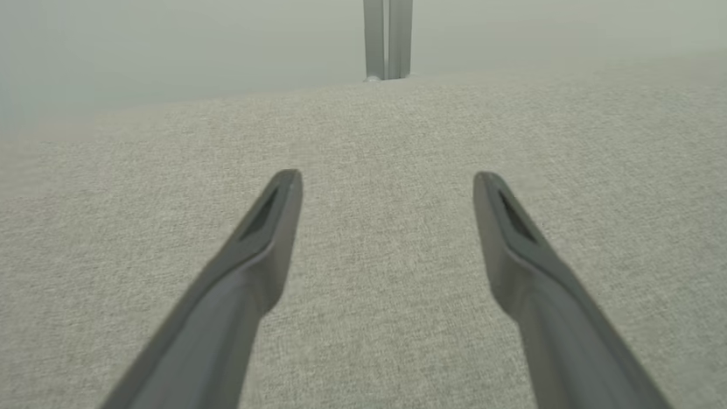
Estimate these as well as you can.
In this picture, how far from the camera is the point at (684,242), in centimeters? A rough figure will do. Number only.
23

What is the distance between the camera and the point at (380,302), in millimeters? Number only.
209

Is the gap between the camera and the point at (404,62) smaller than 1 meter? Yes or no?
Yes

